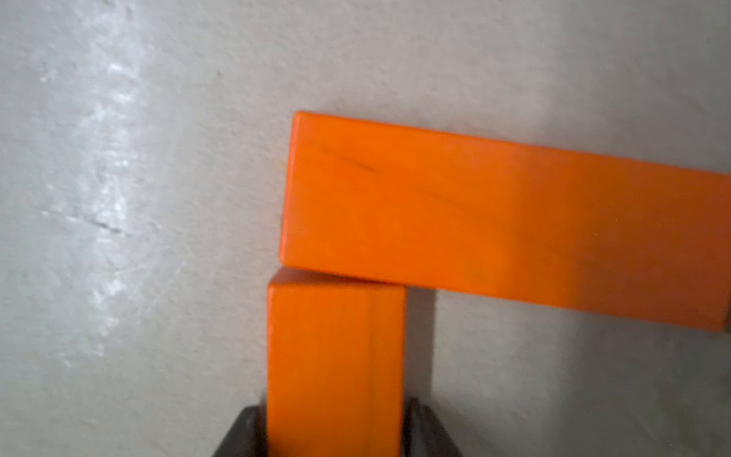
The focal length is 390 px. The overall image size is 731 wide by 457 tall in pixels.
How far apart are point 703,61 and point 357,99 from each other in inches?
2.94

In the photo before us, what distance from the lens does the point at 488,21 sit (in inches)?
3.40

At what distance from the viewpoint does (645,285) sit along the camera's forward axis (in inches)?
3.19

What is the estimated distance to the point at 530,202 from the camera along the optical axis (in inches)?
3.08

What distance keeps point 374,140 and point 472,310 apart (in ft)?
0.151

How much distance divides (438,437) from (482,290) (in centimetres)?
3.1

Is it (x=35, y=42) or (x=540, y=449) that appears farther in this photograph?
(x=540, y=449)

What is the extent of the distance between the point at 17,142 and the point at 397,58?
0.295 feet

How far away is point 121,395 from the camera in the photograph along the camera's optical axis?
0.315ft

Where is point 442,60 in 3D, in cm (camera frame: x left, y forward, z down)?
(-1.7, 8.7, -3.4)

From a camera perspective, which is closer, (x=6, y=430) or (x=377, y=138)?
(x=377, y=138)

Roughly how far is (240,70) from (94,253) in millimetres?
54

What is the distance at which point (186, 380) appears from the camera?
0.096 metres

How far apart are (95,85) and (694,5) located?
132 mm

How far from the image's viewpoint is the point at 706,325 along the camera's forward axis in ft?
0.272

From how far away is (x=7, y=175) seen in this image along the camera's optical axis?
8.6cm

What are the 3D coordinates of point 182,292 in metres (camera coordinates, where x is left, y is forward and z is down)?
(0.045, 0.093, 0.014)

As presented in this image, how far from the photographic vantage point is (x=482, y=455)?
103mm

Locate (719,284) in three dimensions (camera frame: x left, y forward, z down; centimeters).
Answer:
(-6.7, 8.1, 1.0)

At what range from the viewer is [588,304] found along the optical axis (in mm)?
81
